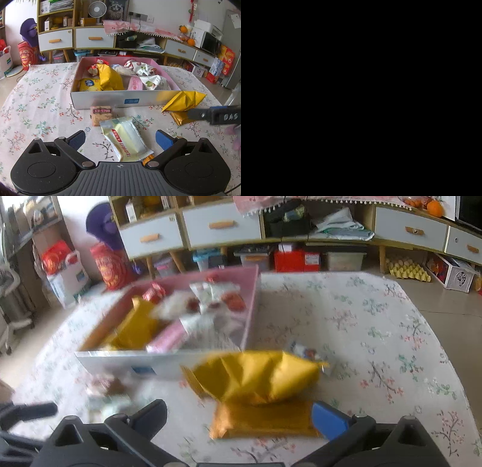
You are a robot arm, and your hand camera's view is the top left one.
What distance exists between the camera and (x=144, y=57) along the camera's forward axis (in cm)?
111.2

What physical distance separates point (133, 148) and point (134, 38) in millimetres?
1023

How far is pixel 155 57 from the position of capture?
1.131 meters

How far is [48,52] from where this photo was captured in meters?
0.921

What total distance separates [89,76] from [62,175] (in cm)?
31.8

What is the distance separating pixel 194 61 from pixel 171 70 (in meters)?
1.125

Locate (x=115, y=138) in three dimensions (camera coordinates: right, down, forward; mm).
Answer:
(-10, 56, 176)

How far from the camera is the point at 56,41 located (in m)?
0.798

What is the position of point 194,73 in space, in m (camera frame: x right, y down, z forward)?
(1.022, -0.428, 1.290)

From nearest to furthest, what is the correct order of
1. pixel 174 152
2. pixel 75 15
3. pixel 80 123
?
pixel 174 152 → pixel 80 123 → pixel 75 15

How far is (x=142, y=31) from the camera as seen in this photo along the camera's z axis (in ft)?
2.992

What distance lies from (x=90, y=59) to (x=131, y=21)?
1060 mm

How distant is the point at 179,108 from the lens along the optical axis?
225 millimetres

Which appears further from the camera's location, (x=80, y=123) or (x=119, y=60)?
(x=119, y=60)

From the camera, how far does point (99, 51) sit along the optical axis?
3.358 ft

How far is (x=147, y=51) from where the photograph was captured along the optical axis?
3.388 ft

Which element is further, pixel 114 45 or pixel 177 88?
pixel 114 45

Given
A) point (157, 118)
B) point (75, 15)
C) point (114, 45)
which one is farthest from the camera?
point (114, 45)

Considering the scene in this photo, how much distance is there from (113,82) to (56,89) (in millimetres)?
166

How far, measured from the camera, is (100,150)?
17.5 cm

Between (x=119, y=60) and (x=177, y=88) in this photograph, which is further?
(x=119, y=60)

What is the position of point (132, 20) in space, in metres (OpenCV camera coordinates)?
(0.136, -0.944, 1.011)

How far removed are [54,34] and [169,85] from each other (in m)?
1.065
